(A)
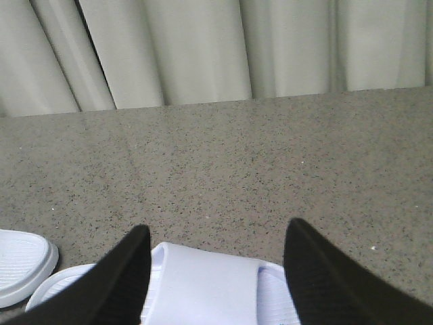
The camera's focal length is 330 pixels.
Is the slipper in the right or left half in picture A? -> left
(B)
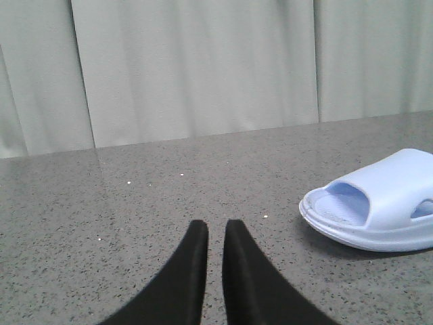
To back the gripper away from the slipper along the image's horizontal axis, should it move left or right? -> left
